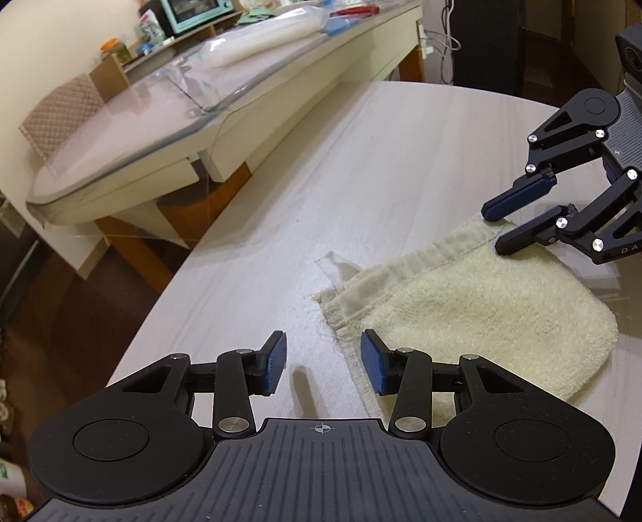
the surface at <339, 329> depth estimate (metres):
0.178
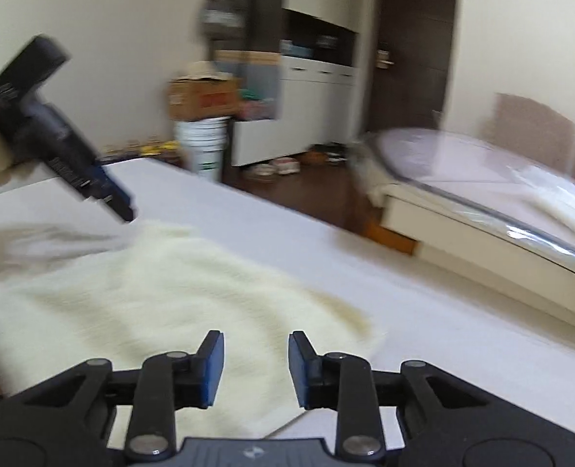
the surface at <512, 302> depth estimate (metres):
0.348
